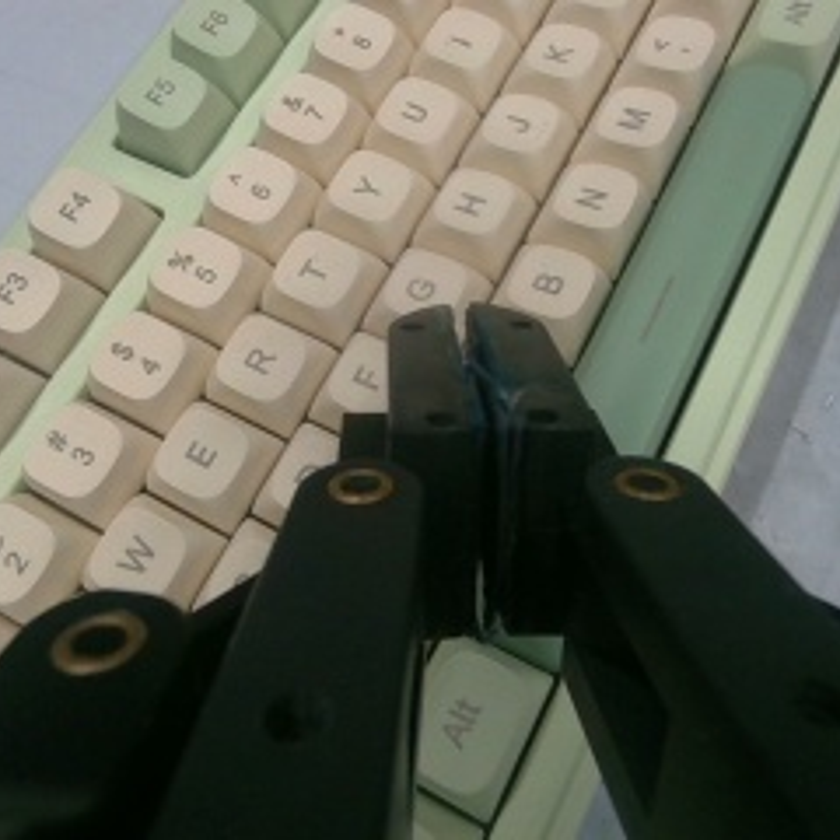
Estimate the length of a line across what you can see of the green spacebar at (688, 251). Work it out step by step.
Actual size ≈ 1.6 cm
Edge pixels: (647, 233), (736, 274)
Size in pixels = √((736 - 647)² + (274 - 233)²) = 98 px
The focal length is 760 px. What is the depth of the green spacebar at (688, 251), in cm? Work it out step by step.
Distance from the camera = focal length · actual size / size in pixels = 760 · 1.6 / 98 = 12.4 cm
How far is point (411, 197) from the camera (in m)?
0.139
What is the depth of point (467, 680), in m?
0.109
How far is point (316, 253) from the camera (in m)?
0.135
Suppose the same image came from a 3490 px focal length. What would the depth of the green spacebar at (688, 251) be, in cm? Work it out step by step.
Distance from the camera = focal length · actual size / size in pixels = 3490 · 1.6 / 98 = 57.0 cm
